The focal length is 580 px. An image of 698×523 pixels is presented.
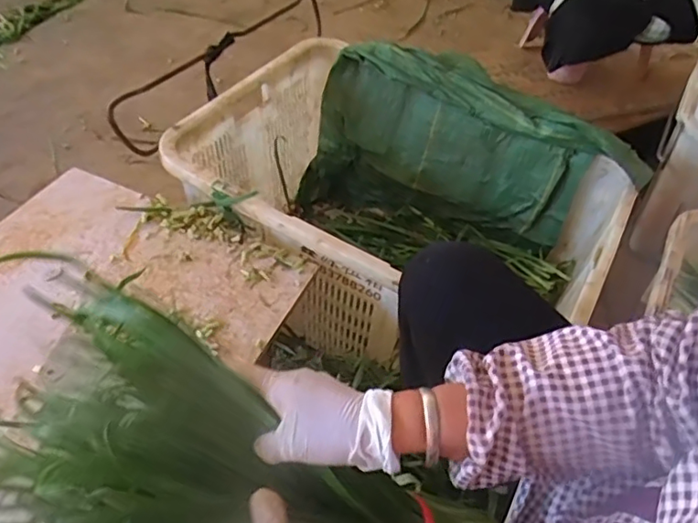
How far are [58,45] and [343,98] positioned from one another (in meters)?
0.961

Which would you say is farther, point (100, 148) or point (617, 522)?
point (100, 148)

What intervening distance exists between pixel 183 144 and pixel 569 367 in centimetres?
69.6

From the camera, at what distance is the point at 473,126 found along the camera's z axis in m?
1.026

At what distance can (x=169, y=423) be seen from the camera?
0.451 metres

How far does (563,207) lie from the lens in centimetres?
105.2

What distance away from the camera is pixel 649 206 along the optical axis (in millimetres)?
1226

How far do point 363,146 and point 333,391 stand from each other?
2.488 ft

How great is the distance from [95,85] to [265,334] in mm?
1069

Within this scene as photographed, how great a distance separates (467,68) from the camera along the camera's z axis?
1.001m

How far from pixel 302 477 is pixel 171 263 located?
0.419 meters

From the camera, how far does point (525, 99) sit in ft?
3.277

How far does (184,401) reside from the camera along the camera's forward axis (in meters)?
0.460

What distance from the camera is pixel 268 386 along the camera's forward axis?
1.484 ft

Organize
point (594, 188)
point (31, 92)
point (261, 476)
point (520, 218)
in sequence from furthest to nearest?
point (31, 92) > point (520, 218) > point (594, 188) > point (261, 476)

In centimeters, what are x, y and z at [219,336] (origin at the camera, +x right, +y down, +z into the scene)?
(-15.8, 9.2, 72.4)

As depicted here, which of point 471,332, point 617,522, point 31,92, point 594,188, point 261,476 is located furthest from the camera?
point 31,92

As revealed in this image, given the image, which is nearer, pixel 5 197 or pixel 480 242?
pixel 480 242

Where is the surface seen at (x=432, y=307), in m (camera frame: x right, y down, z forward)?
(0.089, 0.049, 0.616)

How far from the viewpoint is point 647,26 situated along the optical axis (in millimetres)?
1235

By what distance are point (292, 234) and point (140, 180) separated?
72.8cm

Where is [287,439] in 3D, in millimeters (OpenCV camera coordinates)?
(-45, 132, 435)

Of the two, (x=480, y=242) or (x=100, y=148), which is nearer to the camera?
(x=480, y=242)
